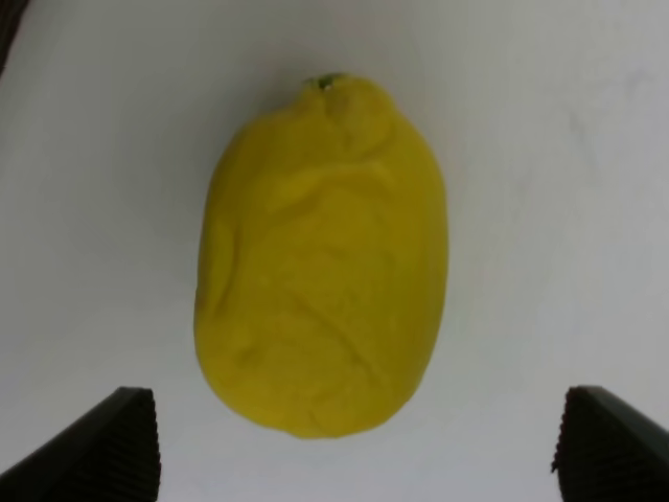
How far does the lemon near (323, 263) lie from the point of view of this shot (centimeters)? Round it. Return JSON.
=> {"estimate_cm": 13}
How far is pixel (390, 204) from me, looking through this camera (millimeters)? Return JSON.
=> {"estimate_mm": 128}
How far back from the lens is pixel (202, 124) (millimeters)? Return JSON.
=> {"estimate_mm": 180}
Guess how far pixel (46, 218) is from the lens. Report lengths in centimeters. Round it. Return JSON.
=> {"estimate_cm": 19}
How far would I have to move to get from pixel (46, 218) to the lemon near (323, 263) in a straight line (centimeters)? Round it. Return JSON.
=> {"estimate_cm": 11}
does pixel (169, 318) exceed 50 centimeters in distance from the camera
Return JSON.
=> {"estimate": false}
